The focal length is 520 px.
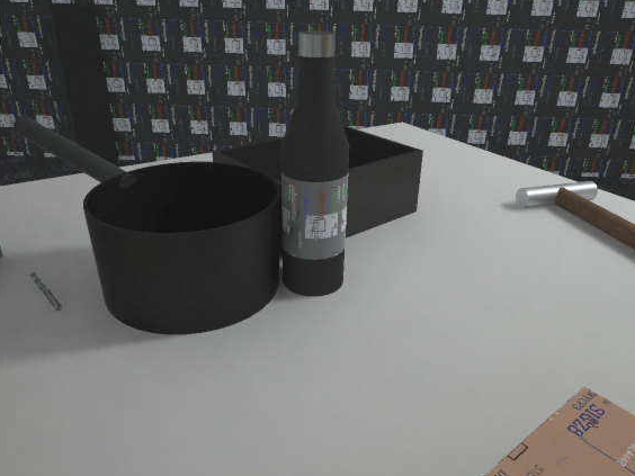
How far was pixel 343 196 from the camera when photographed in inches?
18.20

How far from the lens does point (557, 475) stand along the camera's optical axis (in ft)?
0.793

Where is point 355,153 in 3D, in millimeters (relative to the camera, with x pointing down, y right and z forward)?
(-118, 53, 723)

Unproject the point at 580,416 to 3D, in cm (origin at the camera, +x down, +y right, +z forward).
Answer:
(9.4, 13.8, 27.4)

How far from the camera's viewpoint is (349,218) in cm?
59.3

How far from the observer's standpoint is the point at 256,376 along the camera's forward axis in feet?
1.294

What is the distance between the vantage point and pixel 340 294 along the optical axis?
49.6cm

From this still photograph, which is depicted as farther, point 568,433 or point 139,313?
point 139,313

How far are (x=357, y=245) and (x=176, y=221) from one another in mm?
200

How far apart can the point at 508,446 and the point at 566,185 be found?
1.511 feet

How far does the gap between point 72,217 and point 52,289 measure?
16.7cm

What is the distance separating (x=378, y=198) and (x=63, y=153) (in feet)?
1.130

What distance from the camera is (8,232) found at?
0.600 m

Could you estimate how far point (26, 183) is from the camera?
0.733 meters

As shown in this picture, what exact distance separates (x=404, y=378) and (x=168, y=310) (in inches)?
7.70

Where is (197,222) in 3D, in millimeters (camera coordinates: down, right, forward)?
(-17, -131, 569)

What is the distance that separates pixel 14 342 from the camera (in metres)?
0.425

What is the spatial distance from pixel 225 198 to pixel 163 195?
0.064 meters

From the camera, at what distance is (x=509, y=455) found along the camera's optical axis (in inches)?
9.89
